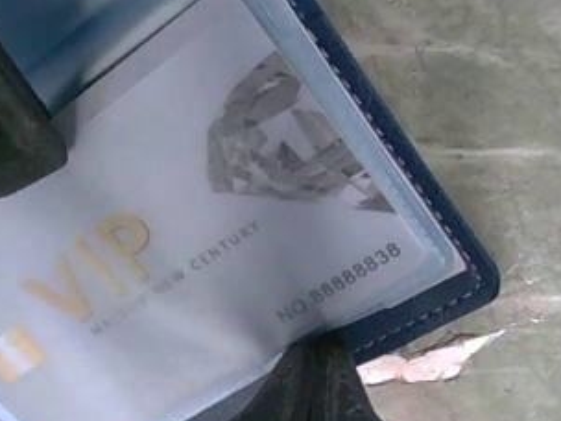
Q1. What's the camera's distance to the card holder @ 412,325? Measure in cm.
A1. 14 centimetres

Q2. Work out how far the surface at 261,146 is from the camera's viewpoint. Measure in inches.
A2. 5 inches

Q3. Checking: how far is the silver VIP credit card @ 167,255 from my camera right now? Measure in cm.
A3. 14 centimetres

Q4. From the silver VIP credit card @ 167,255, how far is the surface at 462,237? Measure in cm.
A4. 5 centimetres

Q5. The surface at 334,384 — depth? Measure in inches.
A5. 5 inches

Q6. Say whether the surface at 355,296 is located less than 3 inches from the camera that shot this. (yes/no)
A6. no

